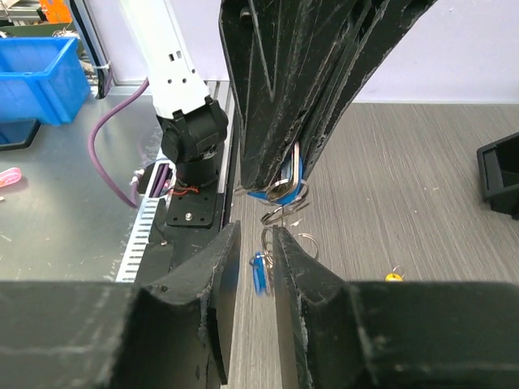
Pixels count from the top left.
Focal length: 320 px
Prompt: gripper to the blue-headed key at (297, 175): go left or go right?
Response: right

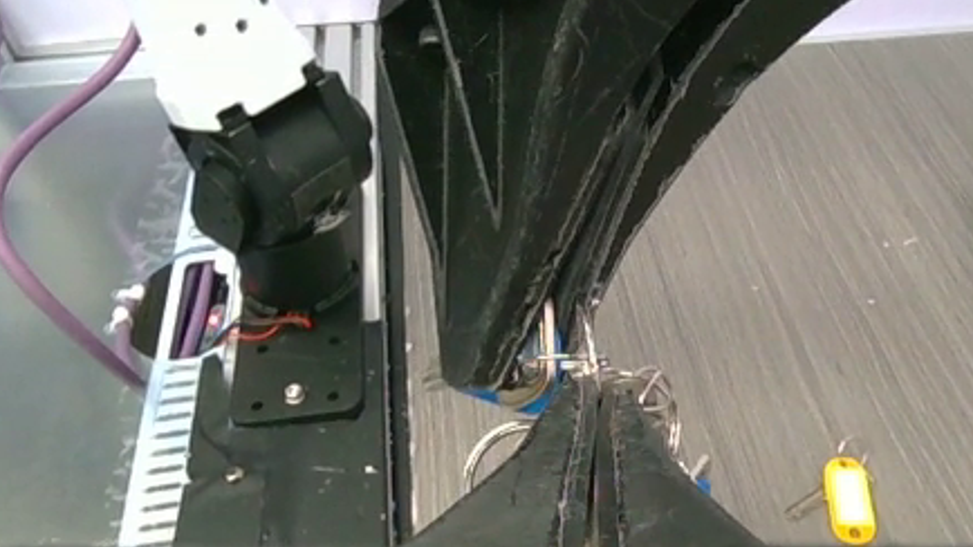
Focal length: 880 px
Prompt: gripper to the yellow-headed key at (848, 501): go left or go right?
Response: right

